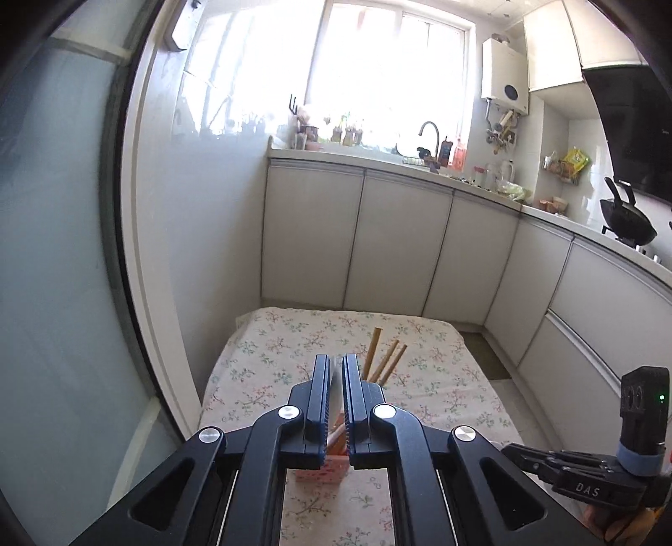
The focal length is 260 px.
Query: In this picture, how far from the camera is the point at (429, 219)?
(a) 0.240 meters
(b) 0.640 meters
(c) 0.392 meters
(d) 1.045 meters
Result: d
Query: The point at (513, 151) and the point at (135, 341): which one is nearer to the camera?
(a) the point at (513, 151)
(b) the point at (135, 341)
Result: b
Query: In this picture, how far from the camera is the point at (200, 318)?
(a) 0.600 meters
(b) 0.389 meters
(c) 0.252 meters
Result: a
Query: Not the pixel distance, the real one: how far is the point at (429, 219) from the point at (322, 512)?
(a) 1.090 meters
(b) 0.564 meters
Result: a
